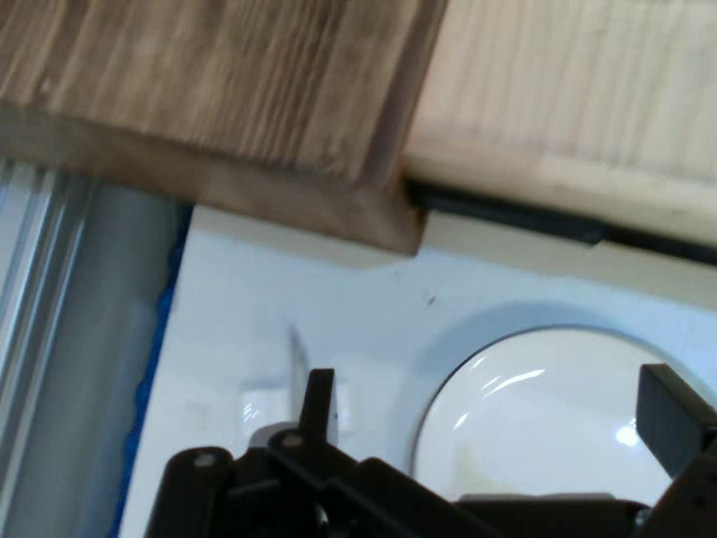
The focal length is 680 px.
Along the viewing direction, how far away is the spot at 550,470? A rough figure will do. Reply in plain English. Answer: The z-distance from the camera to the spot at 550,470 is 410 millimetres.
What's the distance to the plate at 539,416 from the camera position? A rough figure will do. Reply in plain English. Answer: The depth of the plate at 539,416 is 418 millimetres.
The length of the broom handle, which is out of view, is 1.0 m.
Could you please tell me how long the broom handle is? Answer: The broom handle is 1.0 m long.
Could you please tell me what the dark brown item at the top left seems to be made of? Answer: It seems to be made of wood, as a grain pattern is visible on it.
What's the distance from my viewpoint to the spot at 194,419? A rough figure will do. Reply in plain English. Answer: The image puts the spot at 194,419 at a depth of 469 millimetres.
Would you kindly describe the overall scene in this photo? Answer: The photo looks down at a white surface with a round, pale, dark-rimmed dish on it, and black gripper parts along the bottom edge. Across the top are a dark brown piece and a lighter piece with visible grain. A grey area with a ridged metallic-looking strip is on the left, next to a blue edge.
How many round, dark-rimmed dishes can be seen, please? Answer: Just one.
